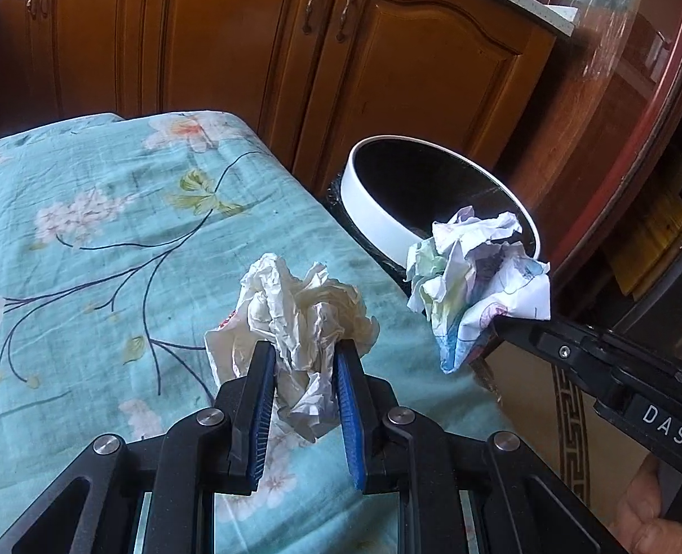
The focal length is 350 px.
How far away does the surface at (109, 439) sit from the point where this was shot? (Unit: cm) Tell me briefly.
6 cm or so.
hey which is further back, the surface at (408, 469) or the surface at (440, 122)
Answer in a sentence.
The surface at (440, 122), it's more distant.
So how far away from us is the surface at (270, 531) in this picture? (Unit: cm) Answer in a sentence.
Its depth is about 13 cm.
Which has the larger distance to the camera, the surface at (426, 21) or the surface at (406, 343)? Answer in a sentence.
The surface at (426, 21), it's more distant.
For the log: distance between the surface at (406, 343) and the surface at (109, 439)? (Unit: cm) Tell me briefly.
About 18 cm apart.
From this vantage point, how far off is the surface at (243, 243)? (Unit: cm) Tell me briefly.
Maybe 24 cm.
